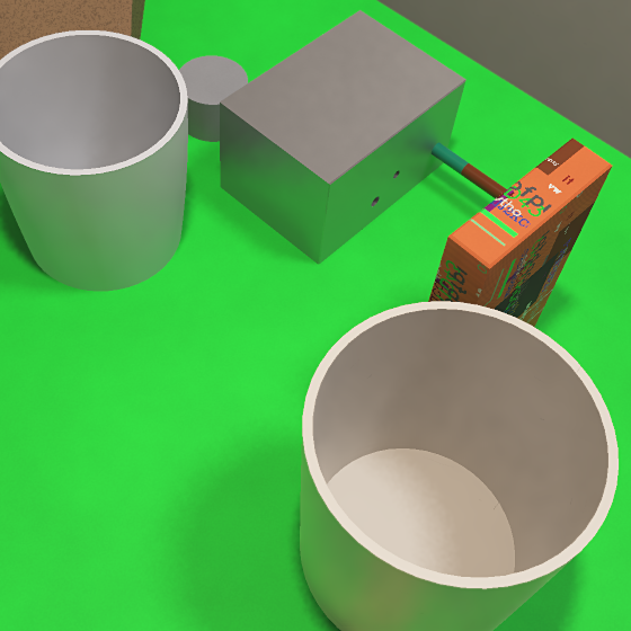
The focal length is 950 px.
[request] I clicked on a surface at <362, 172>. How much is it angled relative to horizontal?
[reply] 90°.
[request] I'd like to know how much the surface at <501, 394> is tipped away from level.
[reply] 87°.
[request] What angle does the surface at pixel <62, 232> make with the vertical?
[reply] 4°.
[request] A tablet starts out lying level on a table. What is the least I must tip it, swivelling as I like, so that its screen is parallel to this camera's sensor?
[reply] 34°.
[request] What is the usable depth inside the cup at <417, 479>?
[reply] 89 mm.
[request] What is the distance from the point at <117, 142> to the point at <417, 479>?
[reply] 198 mm.
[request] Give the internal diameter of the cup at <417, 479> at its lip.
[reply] 86 mm.
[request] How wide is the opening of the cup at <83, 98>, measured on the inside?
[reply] 72 mm.
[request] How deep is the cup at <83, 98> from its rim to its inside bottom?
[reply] 73 mm.
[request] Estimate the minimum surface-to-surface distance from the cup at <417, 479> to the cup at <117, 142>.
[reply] 107 mm.
